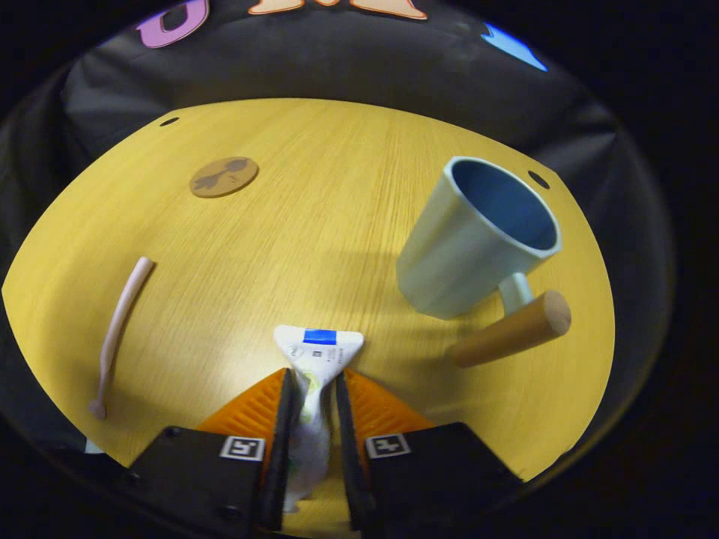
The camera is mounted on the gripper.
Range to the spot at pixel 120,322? Seen from the camera, the spot at pixel 120,322 lies at a depth of 0.123 m.
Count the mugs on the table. There is one mug on the table.
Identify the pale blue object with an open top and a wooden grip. It is a mug.
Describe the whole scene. A gripper with orange and black fingers reaches over a light wooden table, with a crumpled white tube-like item between its fingers. A pale blue mug with a wooden handle is on the right, and a flat round brown disc and a thin pink stick-like object are on the left. Behind the table is a dark surface with colourful letter shapes on it.
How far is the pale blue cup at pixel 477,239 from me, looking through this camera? The distance between the lens and the pale blue cup at pixel 477,239 is 0.102 m.
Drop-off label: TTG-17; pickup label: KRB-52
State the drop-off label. TTG-17
